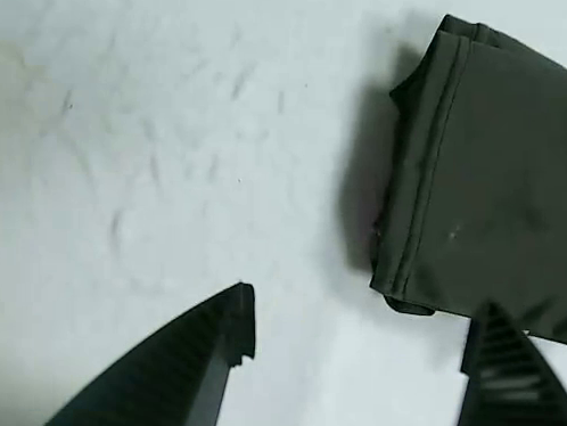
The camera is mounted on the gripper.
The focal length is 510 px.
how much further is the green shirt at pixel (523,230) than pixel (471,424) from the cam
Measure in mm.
188 mm
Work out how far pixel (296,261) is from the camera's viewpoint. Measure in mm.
296 mm
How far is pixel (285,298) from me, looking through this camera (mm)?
293 mm
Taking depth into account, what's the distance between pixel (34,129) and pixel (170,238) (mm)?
92 mm
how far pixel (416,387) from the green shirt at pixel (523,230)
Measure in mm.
110 mm
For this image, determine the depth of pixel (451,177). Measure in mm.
269 mm
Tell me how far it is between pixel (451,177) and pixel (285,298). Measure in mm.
113 mm
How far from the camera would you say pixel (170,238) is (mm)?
285 mm
